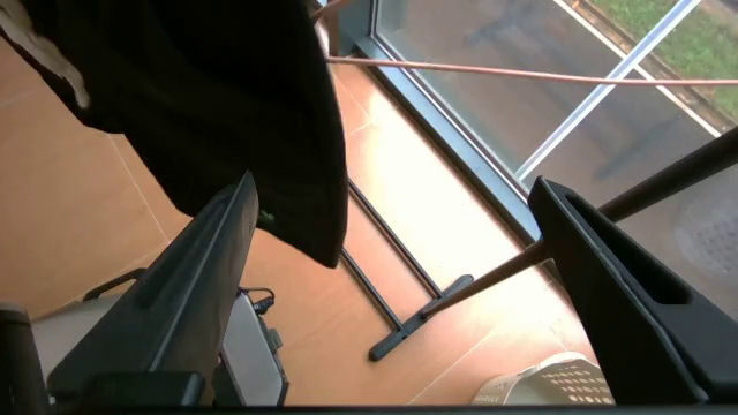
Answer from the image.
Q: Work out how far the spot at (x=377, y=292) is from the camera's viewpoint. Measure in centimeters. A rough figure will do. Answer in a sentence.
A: The distance between the lens and the spot at (x=377, y=292) is 118 cm.
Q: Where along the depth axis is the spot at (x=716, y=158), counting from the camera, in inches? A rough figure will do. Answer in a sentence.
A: The spot at (x=716, y=158) is at a depth of 9 in.
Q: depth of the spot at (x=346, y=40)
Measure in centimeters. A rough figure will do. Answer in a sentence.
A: Relative to the camera, the spot at (x=346, y=40) sits at a depth of 150 cm.
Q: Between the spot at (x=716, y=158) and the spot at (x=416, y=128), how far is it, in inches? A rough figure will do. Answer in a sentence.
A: The spot at (x=416, y=128) and the spot at (x=716, y=158) sit about 48 in from each other.
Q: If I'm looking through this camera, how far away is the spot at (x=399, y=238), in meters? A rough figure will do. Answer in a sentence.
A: Looking through the camera, the spot at (x=399, y=238) is about 1.26 m away.
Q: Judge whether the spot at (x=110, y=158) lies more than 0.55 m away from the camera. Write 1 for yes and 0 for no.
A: 1
